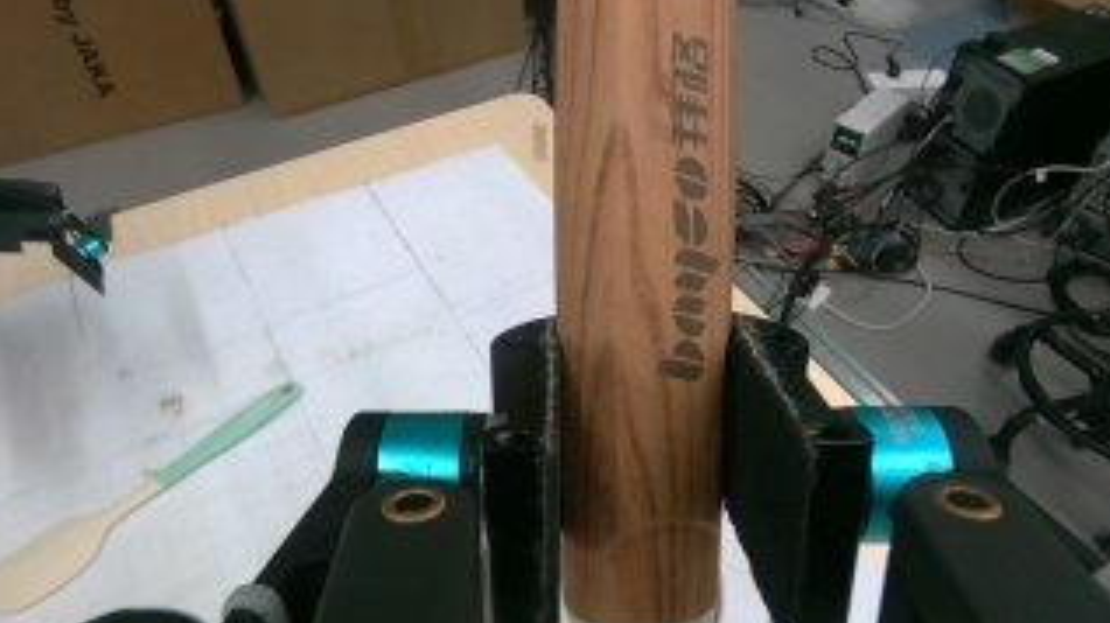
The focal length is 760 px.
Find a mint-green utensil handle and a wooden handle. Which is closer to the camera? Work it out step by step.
Mint-green utensil handle: pixel (278, 400), depth ≈ 52.1 cm
Wooden handle: pixel (642, 75), depth ≈ 9.3 cm
Depths: 9.3 < 52.1
Closer: wooden handle
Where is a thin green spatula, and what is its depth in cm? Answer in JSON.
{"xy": [40, 568], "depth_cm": 44.2}
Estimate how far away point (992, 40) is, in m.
1.425
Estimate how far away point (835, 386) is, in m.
0.548
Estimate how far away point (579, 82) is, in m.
0.096
